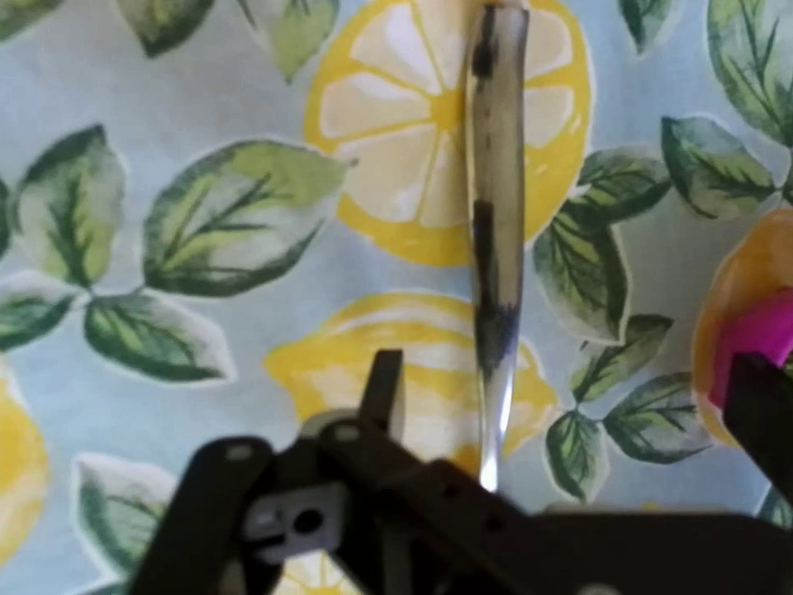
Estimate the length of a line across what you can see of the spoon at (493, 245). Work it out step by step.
Real size ≈ 1.5 cm
Edges: (472, 245), (524, 246)
Size in pixels = √((524 - 472)² + (246 - 245)²) = 52 px
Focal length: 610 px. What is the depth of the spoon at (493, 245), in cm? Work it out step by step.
Distance = focal length × real size / size in pixels = 610 × 1.5 / 52 = 17.6 cm
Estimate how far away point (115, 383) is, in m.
0.15
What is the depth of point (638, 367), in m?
0.20
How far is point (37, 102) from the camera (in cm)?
13.2
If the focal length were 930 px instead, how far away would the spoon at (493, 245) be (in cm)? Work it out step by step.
Distance = focal length × real size / size in pixels = 930 × 1.5 / 52 = 26.8 cm
